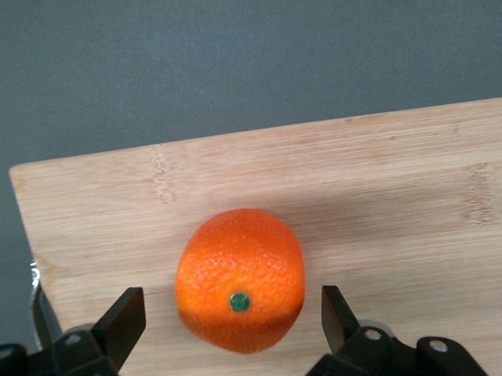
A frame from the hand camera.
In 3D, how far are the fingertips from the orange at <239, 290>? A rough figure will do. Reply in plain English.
The straight-line distance between the gripper tips and the orange at <239, 290> is 4 centimeters.
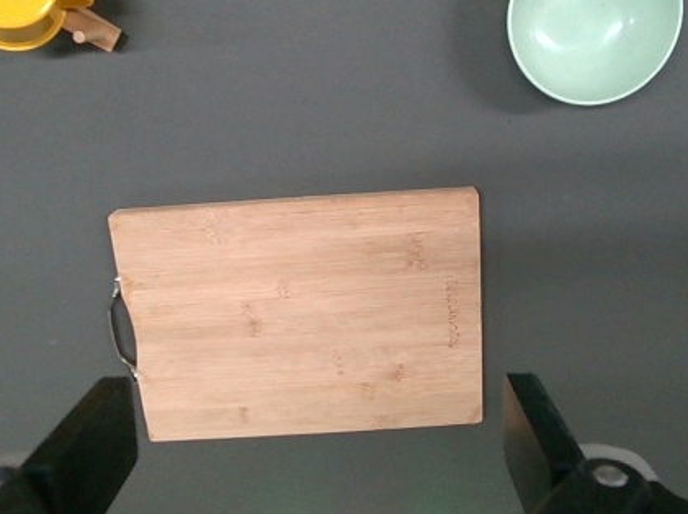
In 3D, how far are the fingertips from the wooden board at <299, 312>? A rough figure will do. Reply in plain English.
The straight-line distance between the gripper tips and the wooden board at <299, 312> is 43 centimeters.
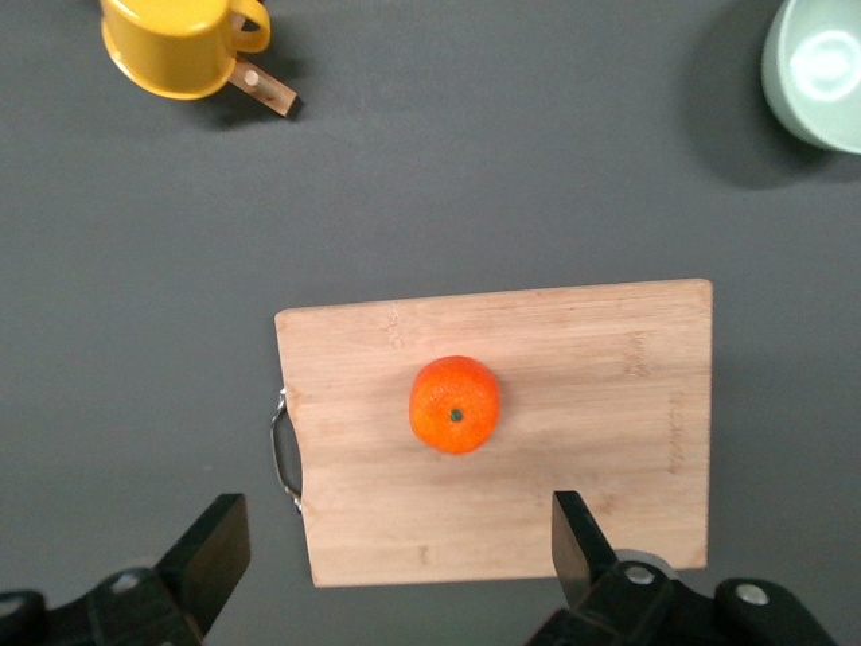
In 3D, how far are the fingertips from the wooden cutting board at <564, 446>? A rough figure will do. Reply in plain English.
The straight-line distance between the gripper tips and the wooden cutting board at <564, 446> is 27 centimeters.
